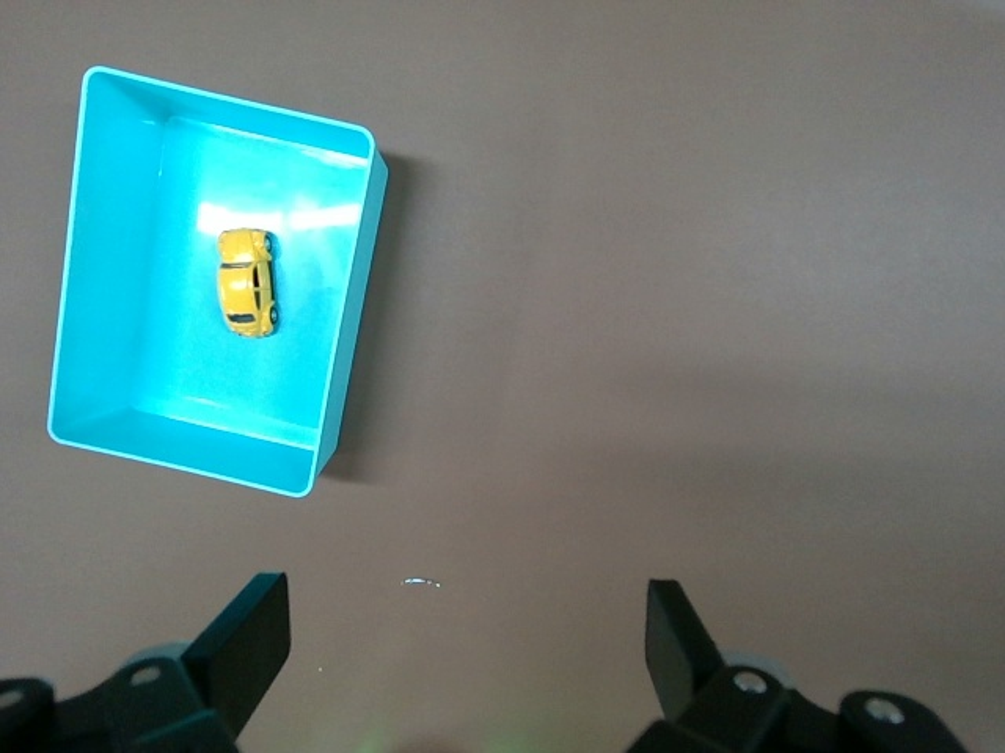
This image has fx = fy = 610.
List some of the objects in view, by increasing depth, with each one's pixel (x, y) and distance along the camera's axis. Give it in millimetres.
yellow toy car: [247, 300]; 576 mm
blue plastic bin: [148, 367]; 622 mm

